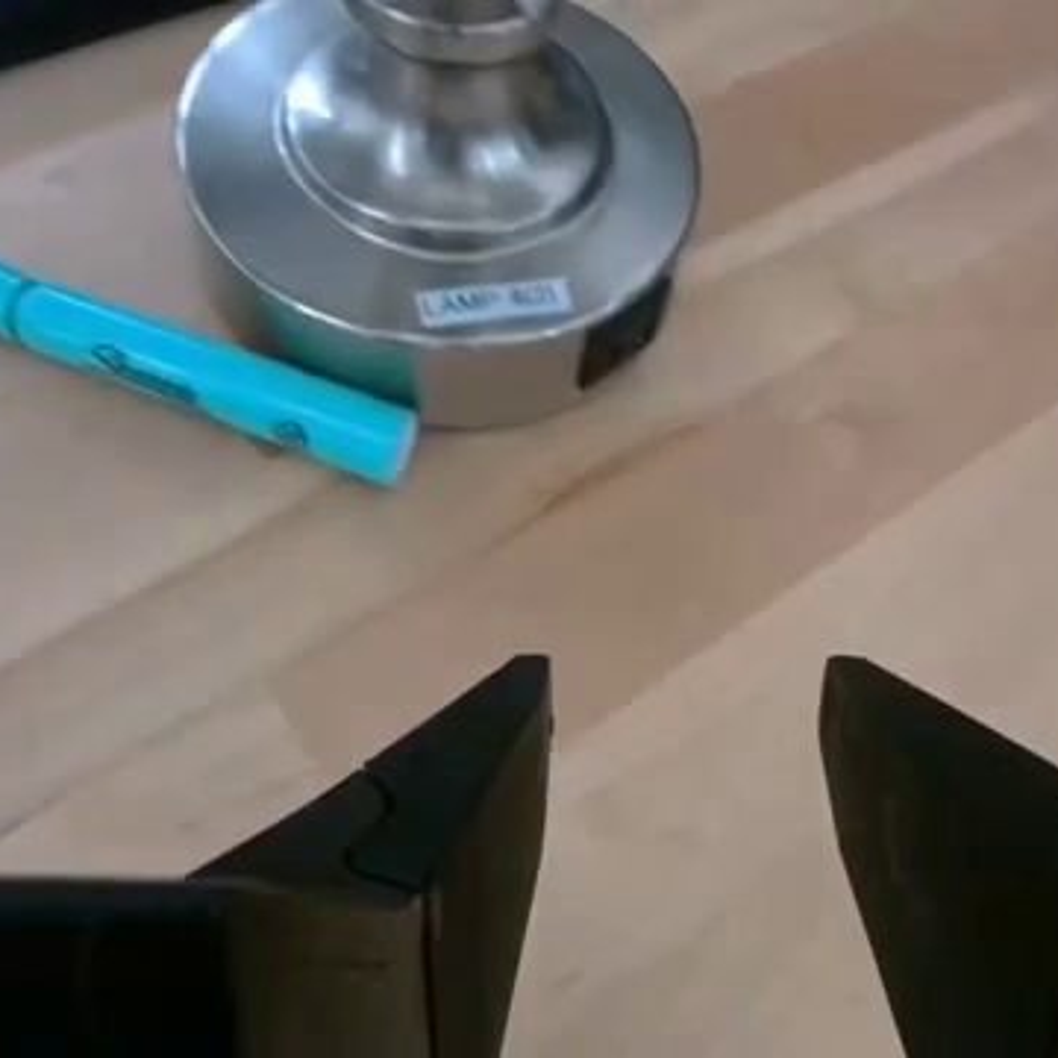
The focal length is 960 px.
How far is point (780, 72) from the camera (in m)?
0.310
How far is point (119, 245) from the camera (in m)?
0.242
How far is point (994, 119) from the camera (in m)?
0.316
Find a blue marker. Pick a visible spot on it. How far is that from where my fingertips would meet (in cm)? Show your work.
Where the fingertips would meet: at (681, 707), depth ≈ 11.0 cm
Blue marker: at (195, 371), depth ≈ 21.2 cm
Forward = object depth − fingertip depth = 21.2 − 11.0 = 10.2 cm
Right of the fingertips ≈ -9.9 cm
Down from the fingertips ≈ -5.7 cm
Total distance = √(forward² + right² + down²) = √(10.2² + (-9.9)² + (-5.7)²) = 15.3 cm
